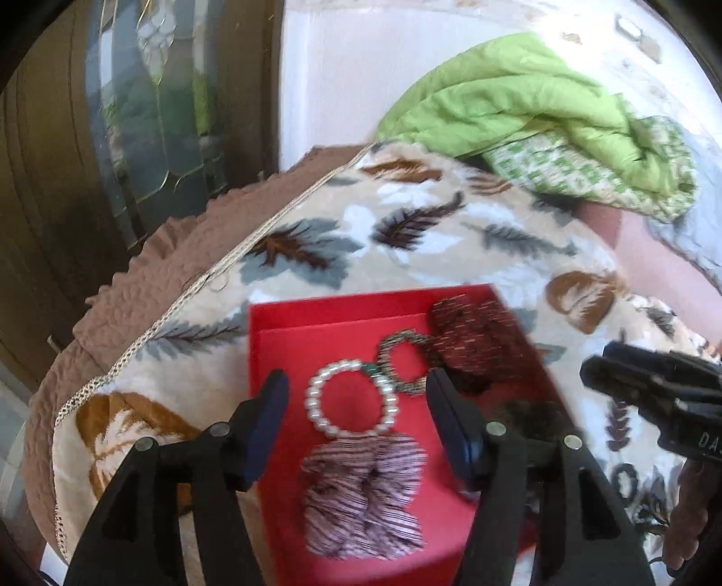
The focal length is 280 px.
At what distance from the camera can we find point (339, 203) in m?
0.37

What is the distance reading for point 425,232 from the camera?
35.9 cm

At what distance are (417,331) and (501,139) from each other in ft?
1.48

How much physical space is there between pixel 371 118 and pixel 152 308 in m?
0.78

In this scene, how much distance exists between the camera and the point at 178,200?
56.1cm

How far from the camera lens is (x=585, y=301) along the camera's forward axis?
0.31 metres

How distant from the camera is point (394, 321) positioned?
0.841ft

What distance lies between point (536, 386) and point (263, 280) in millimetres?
285

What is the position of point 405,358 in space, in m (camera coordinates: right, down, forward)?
(0.040, 0.048, 0.230)

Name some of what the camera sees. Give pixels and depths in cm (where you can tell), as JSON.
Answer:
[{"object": "beaded bracelet", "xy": [401, 363]}, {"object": "pearl bracelet", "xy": [352, 398]}, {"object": "striped pink scrunchie", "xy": [363, 491], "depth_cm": 13.0}]

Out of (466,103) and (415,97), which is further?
(415,97)

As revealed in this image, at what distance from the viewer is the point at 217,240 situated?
0.30m

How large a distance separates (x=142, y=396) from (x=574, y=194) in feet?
2.27

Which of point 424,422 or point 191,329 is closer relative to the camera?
point 424,422

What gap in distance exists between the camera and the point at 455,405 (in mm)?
90

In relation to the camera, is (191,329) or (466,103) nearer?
(191,329)

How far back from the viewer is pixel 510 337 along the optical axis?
22.3 centimetres

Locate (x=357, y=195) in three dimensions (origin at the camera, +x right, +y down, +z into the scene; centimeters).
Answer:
(-0.2, -15.7, 38.8)
